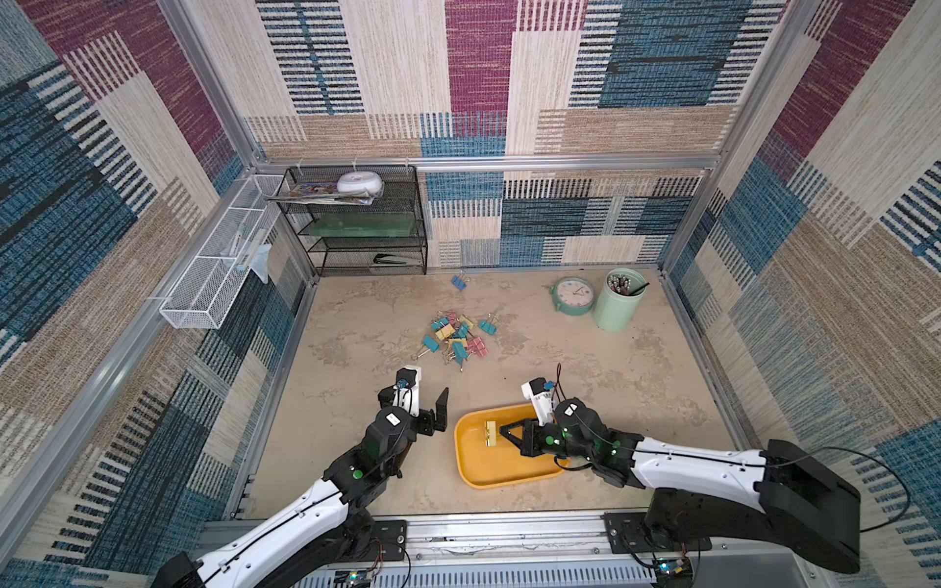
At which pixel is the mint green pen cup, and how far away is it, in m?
(615, 307), 0.990 m
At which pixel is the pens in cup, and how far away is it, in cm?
(622, 285), 95.1 cm
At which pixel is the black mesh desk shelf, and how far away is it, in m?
(365, 220), 1.091 m
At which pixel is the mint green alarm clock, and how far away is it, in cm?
(570, 296), 112.5 cm
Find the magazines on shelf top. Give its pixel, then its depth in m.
(322, 192), 0.933 m
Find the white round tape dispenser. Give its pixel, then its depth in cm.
(355, 183), 91.3 cm
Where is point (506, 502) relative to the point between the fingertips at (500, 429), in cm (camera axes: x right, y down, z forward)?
1.3, 15.8, 0.6
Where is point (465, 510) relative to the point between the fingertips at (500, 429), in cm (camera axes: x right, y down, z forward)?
-7.5, 17.2, -0.3
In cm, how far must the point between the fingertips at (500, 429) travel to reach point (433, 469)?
19.1
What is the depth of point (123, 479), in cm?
60.1
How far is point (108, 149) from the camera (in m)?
0.580
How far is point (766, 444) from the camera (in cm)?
86.1
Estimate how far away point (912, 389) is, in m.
0.568
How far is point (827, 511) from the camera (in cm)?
44.4
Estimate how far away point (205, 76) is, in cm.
77.1
